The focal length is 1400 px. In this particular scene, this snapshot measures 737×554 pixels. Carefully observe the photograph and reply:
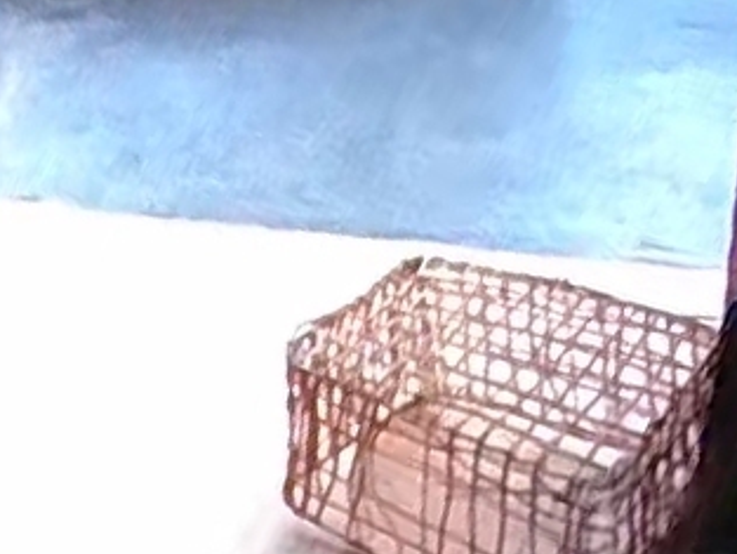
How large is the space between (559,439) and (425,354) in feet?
0.53

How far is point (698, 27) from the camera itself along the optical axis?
2.53 meters

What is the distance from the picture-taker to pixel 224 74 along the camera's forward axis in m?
2.50

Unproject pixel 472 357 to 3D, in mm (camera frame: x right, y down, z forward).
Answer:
(105, 82, 1449)

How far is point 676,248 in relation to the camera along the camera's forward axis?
1.90 metres

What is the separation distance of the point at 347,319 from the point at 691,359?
0.34 metres

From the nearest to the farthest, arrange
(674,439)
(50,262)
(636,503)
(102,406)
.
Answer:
(636,503) → (674,439) → (102,406) → (50,262)

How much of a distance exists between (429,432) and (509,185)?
2.874 ft

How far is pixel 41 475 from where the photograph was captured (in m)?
1.62

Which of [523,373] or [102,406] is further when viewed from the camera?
[102,406]

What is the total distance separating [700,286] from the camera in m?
1.91

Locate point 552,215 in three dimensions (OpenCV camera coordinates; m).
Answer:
(0.270, -0.090, 2.121)

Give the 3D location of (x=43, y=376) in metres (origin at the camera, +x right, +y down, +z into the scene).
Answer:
(-0.436, 0.132, 1.842)

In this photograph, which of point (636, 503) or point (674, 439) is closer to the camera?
point (636, 503)

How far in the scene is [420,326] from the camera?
58.36 inches

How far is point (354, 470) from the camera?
1.38 m

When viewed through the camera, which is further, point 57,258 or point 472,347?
point 57,258

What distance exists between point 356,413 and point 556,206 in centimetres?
79.5

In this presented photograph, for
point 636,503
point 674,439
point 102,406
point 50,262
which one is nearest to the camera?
point 636,503

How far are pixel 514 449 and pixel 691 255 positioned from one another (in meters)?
0.73

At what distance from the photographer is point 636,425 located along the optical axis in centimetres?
137.7

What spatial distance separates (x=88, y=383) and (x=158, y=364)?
107 millimetres

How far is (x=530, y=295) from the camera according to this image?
1.47 metres
